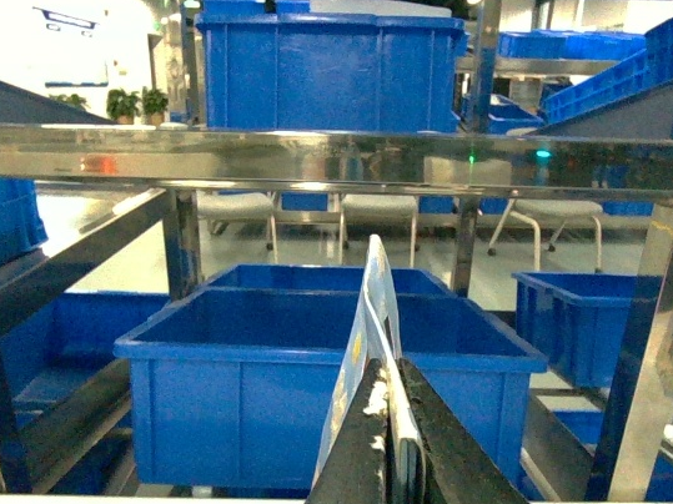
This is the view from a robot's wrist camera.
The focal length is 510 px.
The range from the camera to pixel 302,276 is 1201 millimetres.
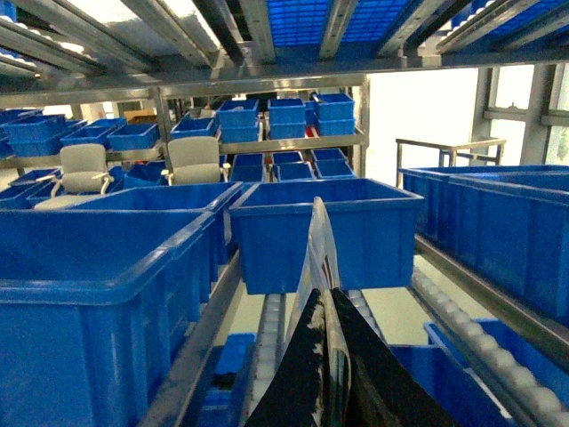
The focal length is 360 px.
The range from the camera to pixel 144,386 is 321 millimetres.
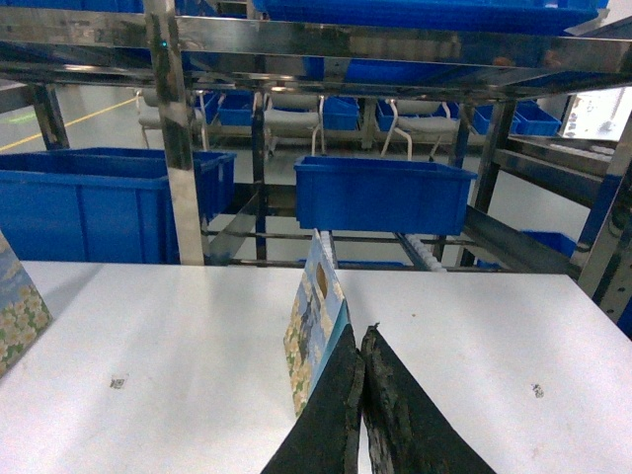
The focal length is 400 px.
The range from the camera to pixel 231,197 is 1276 millimetres.
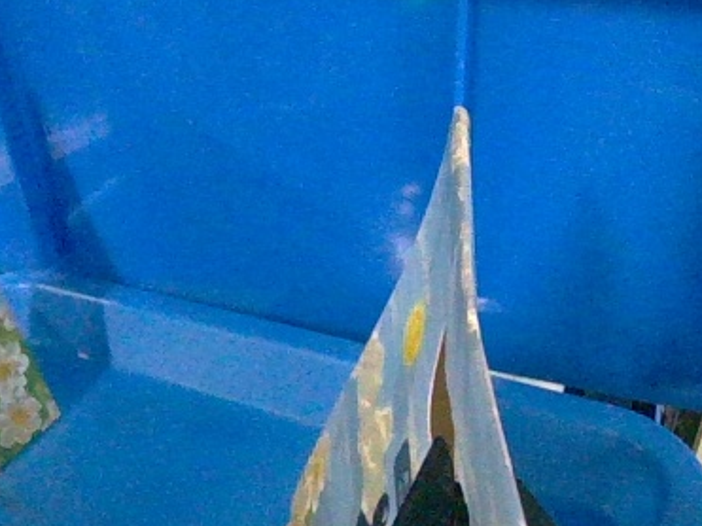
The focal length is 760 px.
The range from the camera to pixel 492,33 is 231 millimetres.
